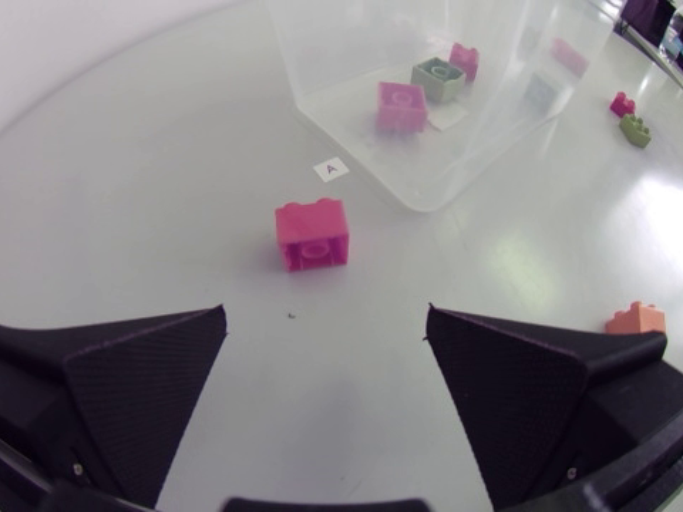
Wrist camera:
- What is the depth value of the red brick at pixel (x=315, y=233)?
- Measured from the camera, the red brick at pixel (x=315, y=233) is 14.1 centimeters away.
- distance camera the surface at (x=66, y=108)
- The surface at (x=66, y=108) is at a depth of 25.0 centimeters.
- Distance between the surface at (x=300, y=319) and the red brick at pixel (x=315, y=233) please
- The surface at (x=300, y=319) and the red brick at pixel (x=315, y=233) sit about 4.4 centimeters from each other.
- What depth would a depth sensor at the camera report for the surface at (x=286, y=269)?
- Along the camera's viewing axis, the surface at (x=286, y=269) is 16.5 centimeters out.
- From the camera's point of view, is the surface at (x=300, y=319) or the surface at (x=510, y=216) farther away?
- Comparing the surface at (x=300, y=319) and the surface at (x=510, y=216), the more distant object is the surface at (x=510, y=216).
